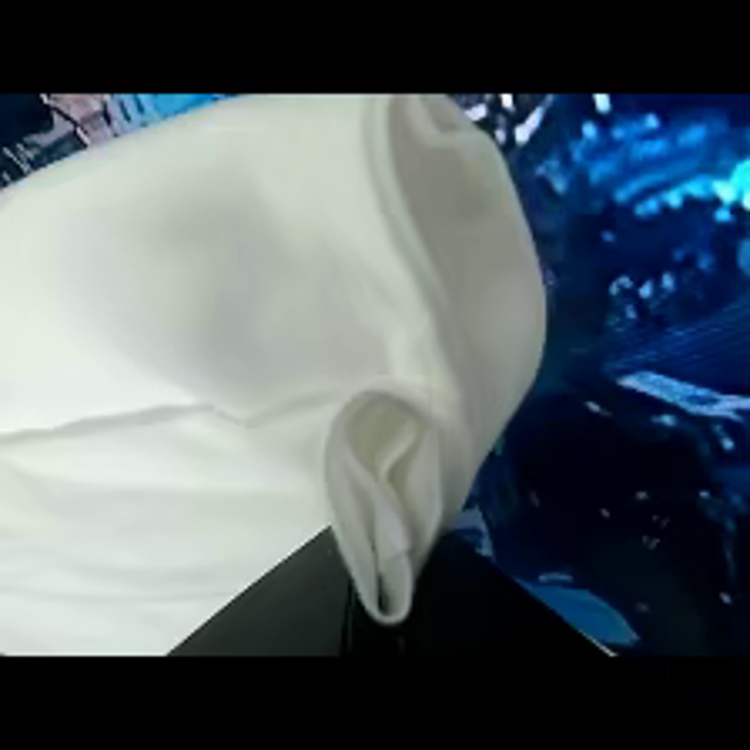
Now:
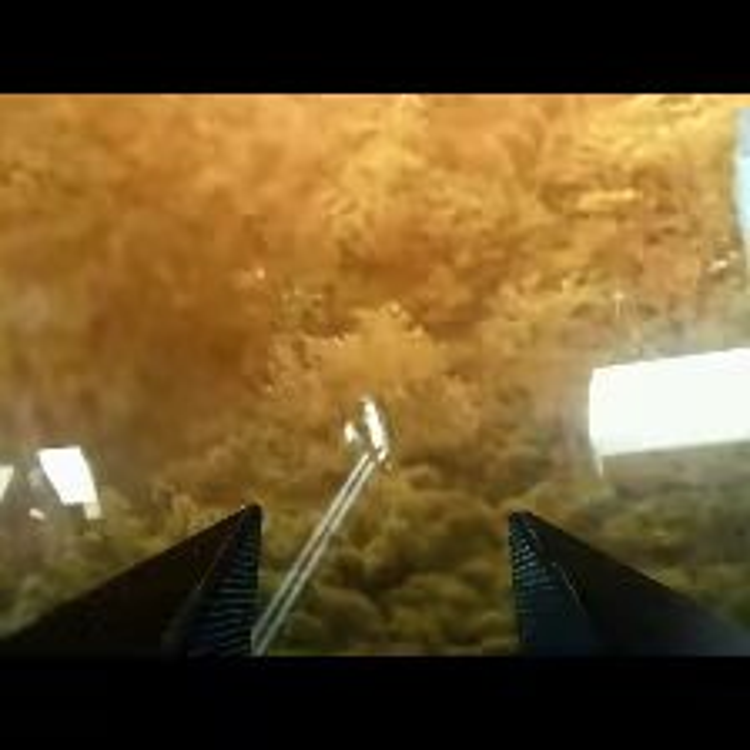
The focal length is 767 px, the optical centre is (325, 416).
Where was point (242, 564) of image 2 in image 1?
on the gripper
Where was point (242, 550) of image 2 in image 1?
on the gripper
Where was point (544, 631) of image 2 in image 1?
on the gripper
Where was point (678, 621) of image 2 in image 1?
on the gripper
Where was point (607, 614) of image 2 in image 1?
on the gripper
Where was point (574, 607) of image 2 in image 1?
on the gripper
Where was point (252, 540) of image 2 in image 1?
on the gripper
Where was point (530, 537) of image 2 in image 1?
on the gripper
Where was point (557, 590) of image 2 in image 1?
on the gripper
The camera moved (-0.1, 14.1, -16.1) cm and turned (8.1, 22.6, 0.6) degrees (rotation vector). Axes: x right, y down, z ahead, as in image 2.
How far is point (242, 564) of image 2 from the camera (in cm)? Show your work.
Same point in image 1: it moves with the camera, so can't triangulate
Depth ≈ 14.8 cm
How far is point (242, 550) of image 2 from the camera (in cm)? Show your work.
Same point in image 1: it moves with the camera, so can't triangulate
Depth ≈ 14.7 cm
